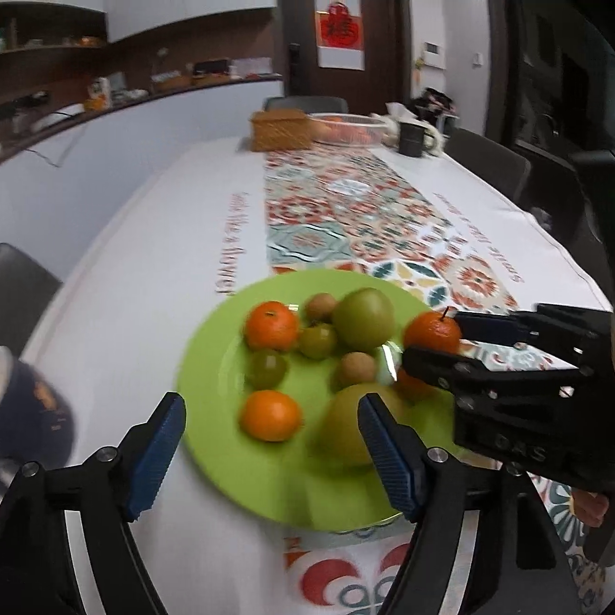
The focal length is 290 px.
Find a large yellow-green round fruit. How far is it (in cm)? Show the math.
Location: (363, 319)
Edge pixels: (348, 294), (381, 344)
Span in pixels = √((381 - 348)² + (344 - 294)²) = 60 px
Physical span ≈ 4.4 cm
Distance from the camera = focal length × physical span / span in pixels = 290 × 4.4 / 60 = 21.3 cm
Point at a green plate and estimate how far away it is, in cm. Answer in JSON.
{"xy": [286, 483], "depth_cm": 15.4}
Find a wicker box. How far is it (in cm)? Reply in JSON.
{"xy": [281, 129], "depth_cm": 64.7}
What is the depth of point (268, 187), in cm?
49.0
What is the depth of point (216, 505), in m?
0.157
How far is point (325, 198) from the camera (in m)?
0.444
